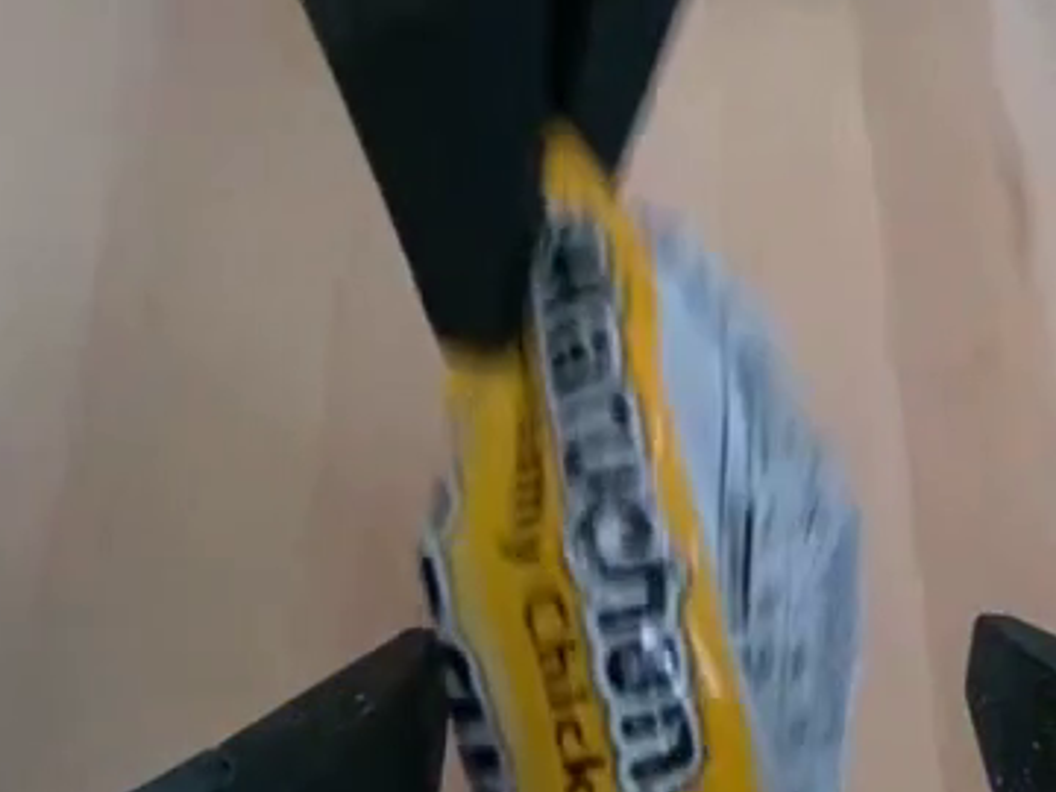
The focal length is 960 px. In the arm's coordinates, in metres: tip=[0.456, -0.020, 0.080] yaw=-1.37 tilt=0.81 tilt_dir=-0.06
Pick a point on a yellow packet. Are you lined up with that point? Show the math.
Yellow packet: at (626, 699)
Going straight down, the gripper lands at: (700, 687)
Gap right in the picture ≈ -0.013 m
Gap up in the picture ≈ -0.005 m
Picture right, in the arm's axes = (cos(yaw), sin(yaw)) = (cos(-1.37), sin(-1.37)) = (0.199, -0.980)
Picture up, in the arm's axes = (-sin(yaw), cos(yaw)) = (0.980, 0.199)
Move = gap right · picture right + gap up · picture up = -0.013 · (0.199, -0.980) + (-0.005) · (0.980, 0.199) = (-0.007, 0.012) m
New position = tip + move = (0.456, -0.020) + (-0.007, 0.012) = (0.449, -0.008) m
Distance to move = √((-0.007)² + 0.012²) = 0.014 m
Lined up (within 0.02 m)? 0.014 < 0.02, so yes
